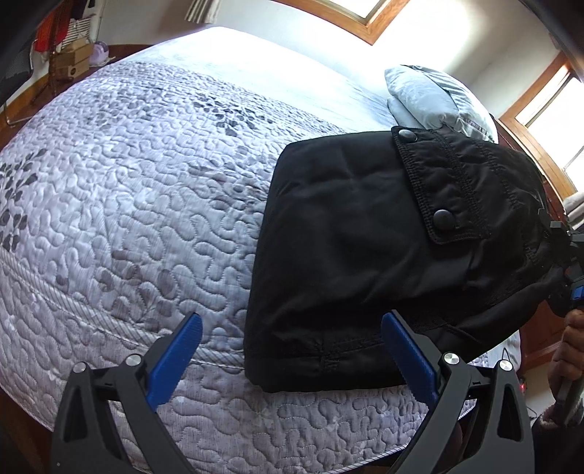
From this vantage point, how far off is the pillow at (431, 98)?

74.8 centimeters

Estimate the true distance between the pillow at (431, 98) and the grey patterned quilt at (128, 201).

122.3 centimeters

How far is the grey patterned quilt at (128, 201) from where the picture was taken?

21.3 centimeters

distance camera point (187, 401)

15.5 centimeters

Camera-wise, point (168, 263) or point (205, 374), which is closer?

point (205, 374)

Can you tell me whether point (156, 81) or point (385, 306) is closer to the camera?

point (385, 306)

